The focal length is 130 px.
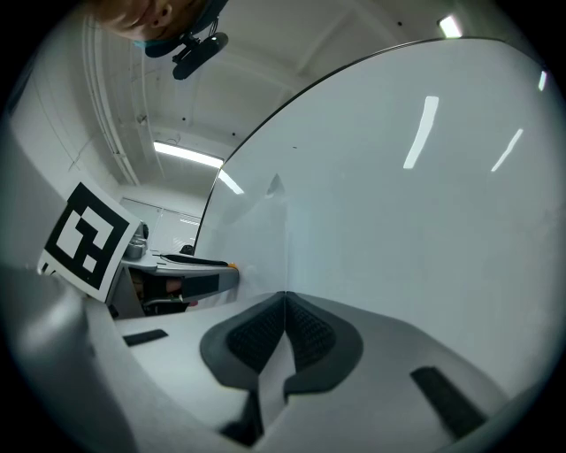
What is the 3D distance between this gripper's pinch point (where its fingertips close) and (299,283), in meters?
0.021

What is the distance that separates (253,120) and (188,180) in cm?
212.2

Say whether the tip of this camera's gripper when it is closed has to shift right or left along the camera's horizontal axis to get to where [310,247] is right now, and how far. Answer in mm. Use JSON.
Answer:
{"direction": "right", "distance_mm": 30}

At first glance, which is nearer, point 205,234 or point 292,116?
point 292,116

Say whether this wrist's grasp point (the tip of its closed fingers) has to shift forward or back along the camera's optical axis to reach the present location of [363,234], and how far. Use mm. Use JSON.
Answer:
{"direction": "back", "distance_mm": 20}

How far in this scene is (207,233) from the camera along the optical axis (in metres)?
0.348

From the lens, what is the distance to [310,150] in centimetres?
15.9

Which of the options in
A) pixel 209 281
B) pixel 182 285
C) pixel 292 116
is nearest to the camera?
pixel 182 285

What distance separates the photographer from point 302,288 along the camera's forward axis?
111mm

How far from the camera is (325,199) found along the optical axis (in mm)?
119

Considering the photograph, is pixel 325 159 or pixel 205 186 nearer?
pixel 325 159

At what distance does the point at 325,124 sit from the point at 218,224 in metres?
0.291

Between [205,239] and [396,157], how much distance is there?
1.365ft

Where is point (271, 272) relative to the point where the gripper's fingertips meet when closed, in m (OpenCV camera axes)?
(-0.007, -0.004, 0.031)

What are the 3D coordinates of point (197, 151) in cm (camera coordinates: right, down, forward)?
(-141.3, -121.8, 178.5)

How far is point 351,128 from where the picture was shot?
0.124 meters

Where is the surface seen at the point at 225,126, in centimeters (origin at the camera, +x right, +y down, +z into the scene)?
(-121.1, -203.1, 222.2)

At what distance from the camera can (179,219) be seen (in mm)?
2543

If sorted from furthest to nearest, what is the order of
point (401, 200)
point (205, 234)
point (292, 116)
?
point (205, 234)
point (292, 116)
point (401, 200)

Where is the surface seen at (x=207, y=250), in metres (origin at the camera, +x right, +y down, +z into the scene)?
(-0.190, 0.060, 0.300)

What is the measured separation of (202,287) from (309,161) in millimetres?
189

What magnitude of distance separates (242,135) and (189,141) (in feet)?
3.898

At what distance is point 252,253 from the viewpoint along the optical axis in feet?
0.538

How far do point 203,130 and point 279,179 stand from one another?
3.271m

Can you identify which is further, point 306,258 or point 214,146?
point 214,146

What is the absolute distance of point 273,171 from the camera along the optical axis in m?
0.203

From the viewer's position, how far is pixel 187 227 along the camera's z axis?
2584 millimetres
